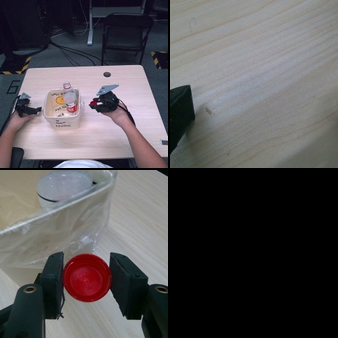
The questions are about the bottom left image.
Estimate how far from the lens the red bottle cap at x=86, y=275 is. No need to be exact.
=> 9 cm
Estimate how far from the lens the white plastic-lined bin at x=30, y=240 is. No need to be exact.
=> 13 cm
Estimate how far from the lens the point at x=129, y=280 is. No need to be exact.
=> 7 cm
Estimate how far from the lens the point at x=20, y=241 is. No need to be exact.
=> 12 cm
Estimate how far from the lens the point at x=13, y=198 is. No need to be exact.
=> 25 cm
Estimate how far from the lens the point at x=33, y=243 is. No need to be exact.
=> 14 cm
